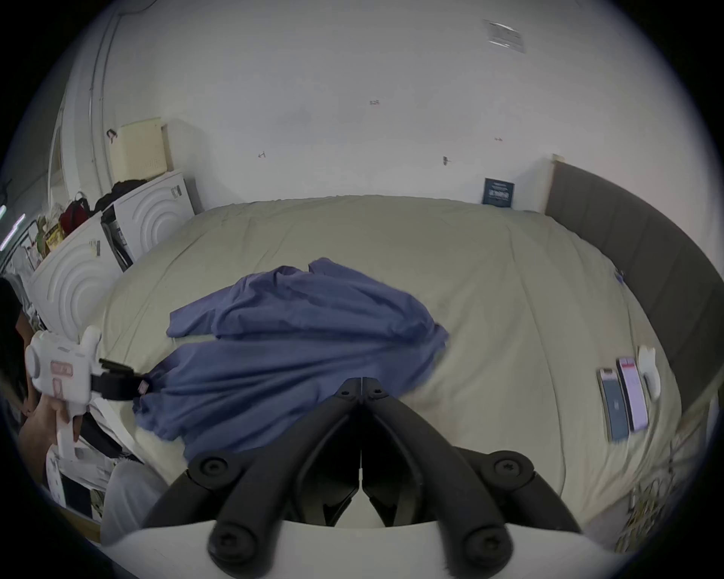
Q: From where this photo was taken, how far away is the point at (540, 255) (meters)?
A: 0.475 m.
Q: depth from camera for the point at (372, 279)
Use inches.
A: 15.5 in.
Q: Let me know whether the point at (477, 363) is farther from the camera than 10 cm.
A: Yes.
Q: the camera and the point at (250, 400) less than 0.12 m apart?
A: No.
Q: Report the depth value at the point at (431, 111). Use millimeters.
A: 736 mm.
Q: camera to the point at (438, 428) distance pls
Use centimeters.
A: 21.3 cm.
